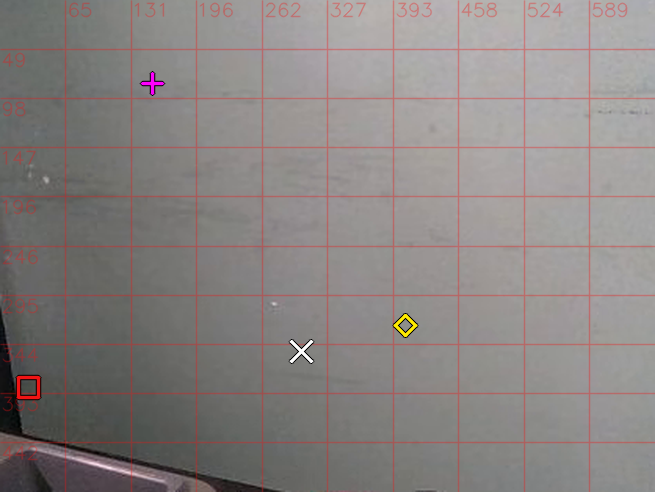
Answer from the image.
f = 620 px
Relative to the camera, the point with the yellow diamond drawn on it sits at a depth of 700 millimeters.
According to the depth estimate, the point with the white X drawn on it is 747 millimeters from the camera.
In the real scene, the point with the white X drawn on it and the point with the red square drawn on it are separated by 450 millimeters, point to point.
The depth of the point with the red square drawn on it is 892 millimeters.
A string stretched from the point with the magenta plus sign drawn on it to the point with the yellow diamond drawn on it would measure 404 millimeters.
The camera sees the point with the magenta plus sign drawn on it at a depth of 723 millimeters.
